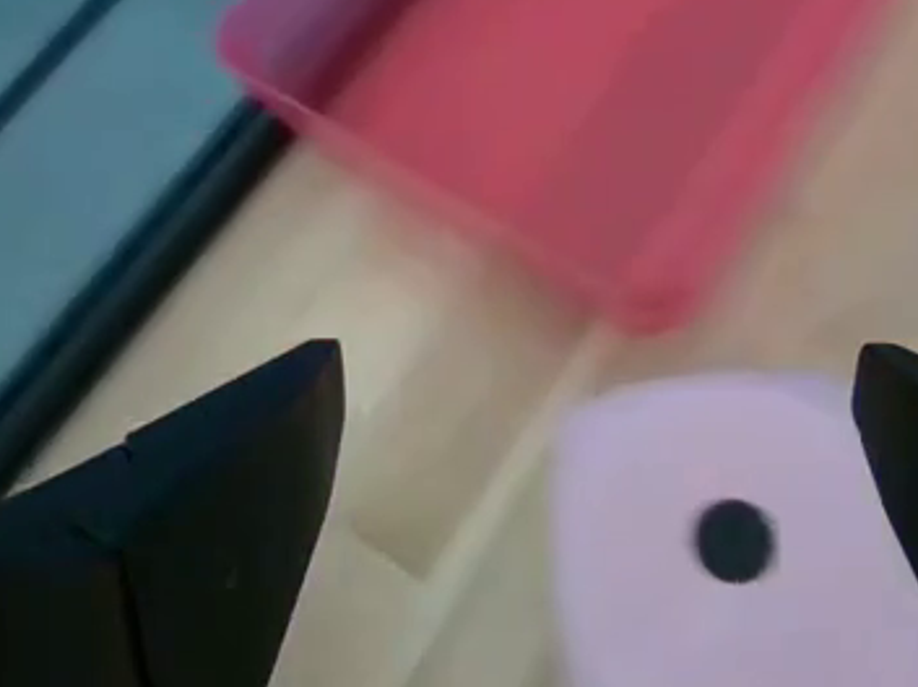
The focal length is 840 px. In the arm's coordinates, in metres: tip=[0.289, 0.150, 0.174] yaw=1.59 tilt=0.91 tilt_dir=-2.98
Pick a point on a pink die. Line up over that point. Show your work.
Pink die: at (742, 539)
Spot straight below the gripper: (630, 515)
Offset right in the picture: about 0.022 m
Offset up in the picture: about -0.006 m
Picture right, in the arm's axes = (cos(yaw), sin(yaw)) = (cos(1.59), sin(1.59)) = (-0.019, 1.000)
Picture up, in the arm's axes = (-sin(yaw), cos(yaw)) = (-1.000, -0.019)
Move = offset right * picture right + offset up * picture up = 0.022 * (-0.019, 1.000) + (-0.006) * (-1.000, -0.019) = (0.006, 0.022) m
New position = tip + move = (0.289, 0.150) + (0.006, 0.022) = (0.295, 0.172) m
Length of the move = sqrt(0.006^2 + 0.022^2) = 0.023 m
Lined up before the move (within 0.02 m)? 0.023 >= 0.02, so no
